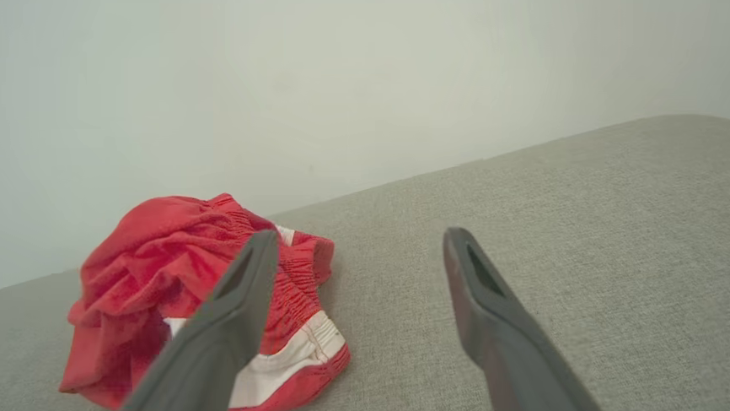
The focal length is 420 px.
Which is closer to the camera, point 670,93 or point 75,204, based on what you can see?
point 670,93

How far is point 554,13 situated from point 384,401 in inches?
22.14

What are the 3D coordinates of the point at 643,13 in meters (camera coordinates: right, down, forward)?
(0.381, -0.262, 0.558)

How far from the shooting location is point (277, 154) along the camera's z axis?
0.658 metres

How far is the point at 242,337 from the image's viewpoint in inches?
3.37

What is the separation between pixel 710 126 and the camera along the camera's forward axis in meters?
0.419

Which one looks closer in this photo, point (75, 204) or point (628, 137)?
point (628, 137)

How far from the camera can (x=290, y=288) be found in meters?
0.233

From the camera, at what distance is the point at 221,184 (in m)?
0.676

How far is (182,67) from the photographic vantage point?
61.0 cm

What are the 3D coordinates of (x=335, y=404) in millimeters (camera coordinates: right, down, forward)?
(-17, 113, 227)

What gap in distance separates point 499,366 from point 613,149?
40.4cm

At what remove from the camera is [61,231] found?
28.38 inches

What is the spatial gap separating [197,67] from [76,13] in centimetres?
17.5

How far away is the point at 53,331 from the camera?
1.260 feet

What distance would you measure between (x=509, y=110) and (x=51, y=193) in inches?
29.57

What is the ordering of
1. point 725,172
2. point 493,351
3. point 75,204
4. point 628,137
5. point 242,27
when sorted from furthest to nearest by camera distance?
1. point 75,204
2. point 242,27
3. point 628,137
4. point 725,172
5. point 493,351

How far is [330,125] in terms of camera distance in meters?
0.637

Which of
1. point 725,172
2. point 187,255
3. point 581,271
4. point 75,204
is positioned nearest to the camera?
point 187,255

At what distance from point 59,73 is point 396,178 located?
0.524 meters

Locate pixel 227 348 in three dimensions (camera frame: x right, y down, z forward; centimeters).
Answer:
(-2.7, 2.8, 8.0)

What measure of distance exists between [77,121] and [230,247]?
0.574 m

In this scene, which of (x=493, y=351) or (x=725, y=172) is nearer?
(x=493, y=351)
